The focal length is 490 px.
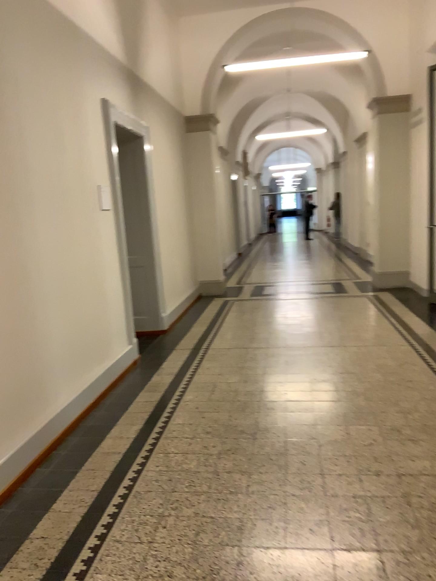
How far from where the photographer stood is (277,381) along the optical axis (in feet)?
13.4

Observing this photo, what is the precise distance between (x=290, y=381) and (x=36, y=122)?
2.73m

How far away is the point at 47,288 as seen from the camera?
128 inches

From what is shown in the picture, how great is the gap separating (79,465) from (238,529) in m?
1.14

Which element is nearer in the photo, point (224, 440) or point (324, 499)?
point (324, 499)

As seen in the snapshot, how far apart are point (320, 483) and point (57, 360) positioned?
1887mm

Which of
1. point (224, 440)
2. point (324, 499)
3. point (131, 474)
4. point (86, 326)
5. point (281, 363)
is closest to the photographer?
point (324, 499)

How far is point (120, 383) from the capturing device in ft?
14.1

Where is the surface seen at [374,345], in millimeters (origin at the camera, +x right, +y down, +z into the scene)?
(1571, 567, 4906)

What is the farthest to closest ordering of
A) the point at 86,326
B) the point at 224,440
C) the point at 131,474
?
the point at 86,326 > the point at 224,440 > the point at 131,474

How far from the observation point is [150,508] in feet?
8.00

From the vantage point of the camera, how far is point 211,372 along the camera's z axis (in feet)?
14.4

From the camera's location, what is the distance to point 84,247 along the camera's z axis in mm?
3865

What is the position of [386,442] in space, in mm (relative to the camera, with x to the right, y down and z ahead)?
(1018, 937, 2963)

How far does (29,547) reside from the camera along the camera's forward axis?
7.25ft

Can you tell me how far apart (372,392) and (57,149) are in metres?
2.95

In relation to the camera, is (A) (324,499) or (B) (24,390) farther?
(B) (24,390)

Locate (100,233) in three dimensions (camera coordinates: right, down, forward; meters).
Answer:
(-1.03, -0.48, 4.22)

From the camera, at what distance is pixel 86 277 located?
3.88 metres

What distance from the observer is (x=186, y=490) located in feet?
8.45

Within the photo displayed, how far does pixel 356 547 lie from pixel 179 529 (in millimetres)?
797

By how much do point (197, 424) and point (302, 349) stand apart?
6.09 ft

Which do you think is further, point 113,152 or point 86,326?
point 113,152
